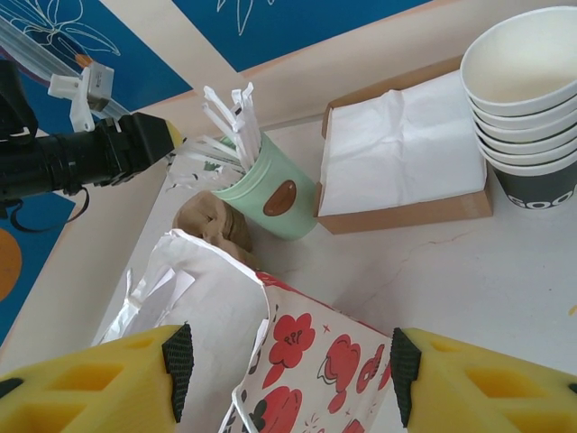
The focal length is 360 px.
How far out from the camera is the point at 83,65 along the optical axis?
733 mm

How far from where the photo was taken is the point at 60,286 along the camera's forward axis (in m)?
0.765

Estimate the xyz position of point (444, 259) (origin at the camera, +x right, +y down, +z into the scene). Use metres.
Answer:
(0.182, 0.049, 0.406)

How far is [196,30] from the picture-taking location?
56.4 centimetres

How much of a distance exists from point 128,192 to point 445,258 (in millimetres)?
769

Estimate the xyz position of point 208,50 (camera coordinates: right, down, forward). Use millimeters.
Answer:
(-133, -281, 599)

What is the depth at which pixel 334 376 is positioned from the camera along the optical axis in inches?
10.96

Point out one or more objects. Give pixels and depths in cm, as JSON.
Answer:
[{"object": "napkin tray", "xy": [406, 143], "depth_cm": 45.6}, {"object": "green cup", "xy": [267, 184], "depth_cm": 45.2}]

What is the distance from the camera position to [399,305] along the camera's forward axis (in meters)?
0.412

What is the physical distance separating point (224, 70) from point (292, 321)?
536 mm

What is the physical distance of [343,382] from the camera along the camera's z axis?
0.956ft

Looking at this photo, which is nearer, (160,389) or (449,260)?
(160,389)

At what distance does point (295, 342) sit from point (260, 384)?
0.112 ft

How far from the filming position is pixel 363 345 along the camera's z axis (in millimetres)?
307

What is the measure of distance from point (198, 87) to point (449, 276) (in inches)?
22.26

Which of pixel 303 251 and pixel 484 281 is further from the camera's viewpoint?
pixel 303 251

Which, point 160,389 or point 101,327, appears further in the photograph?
point 101,327

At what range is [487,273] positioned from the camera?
1.226 feet
